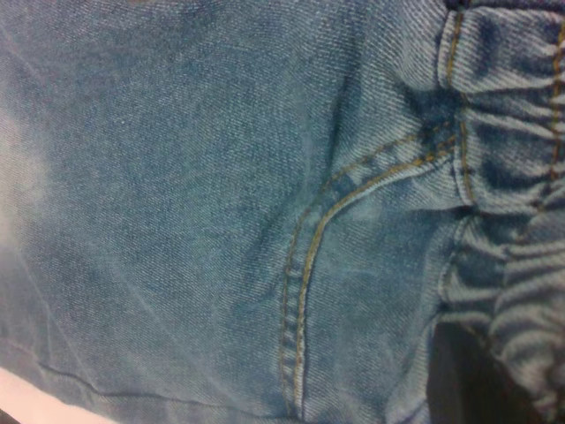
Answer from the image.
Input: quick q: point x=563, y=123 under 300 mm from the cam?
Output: Yes
